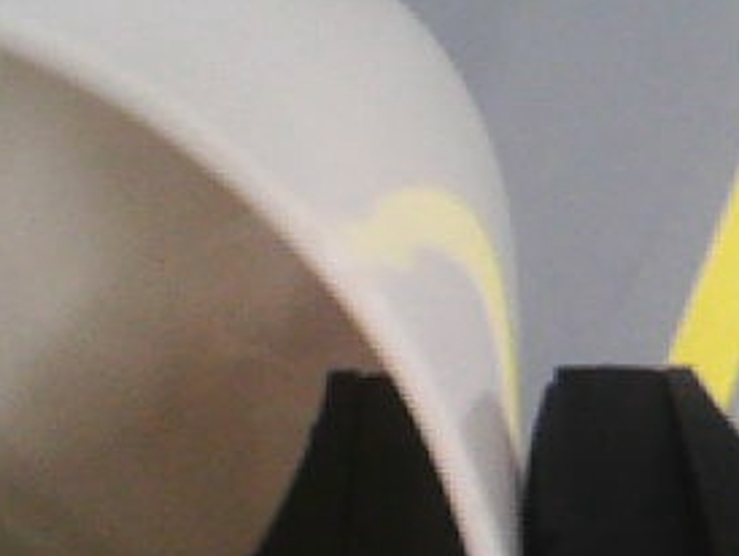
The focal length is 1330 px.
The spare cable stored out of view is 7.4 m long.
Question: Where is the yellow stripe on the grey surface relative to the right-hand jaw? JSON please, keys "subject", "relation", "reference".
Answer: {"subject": "yellow stripe", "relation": "next to", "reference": "right-hand black jaw"}

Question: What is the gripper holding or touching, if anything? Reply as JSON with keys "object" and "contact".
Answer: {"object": "curved wall of a glossy white container, near its rim", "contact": "one jaw on each side of the wall"}

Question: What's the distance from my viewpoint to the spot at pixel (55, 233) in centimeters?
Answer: Roughly 18 cm.

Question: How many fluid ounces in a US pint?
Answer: 16 fluid ounces

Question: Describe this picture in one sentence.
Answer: A close-up, slightly blurry view of a glossy white rounded container with a brownish interior, with two black gripper jaws at the bottom and a grey surface with a yellow stripe behind.

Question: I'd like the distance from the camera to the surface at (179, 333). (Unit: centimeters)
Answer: Roughly 18 cm.

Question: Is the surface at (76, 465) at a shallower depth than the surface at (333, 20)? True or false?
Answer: False.

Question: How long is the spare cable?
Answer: 7.4 m

